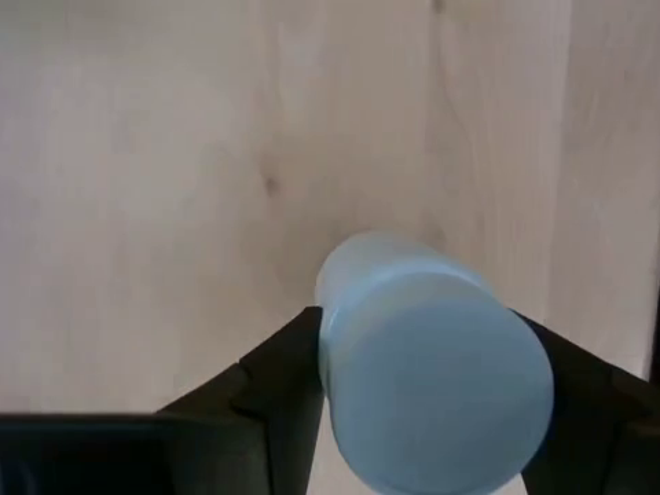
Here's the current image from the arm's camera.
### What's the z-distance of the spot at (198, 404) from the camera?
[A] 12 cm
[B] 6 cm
B

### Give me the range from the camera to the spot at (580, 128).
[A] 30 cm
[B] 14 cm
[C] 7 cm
B

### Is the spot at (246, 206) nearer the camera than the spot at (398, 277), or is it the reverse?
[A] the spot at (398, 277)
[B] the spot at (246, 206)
A

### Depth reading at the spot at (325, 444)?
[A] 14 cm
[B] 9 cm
A

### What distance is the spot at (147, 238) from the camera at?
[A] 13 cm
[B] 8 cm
A

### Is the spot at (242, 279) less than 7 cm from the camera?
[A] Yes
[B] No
B

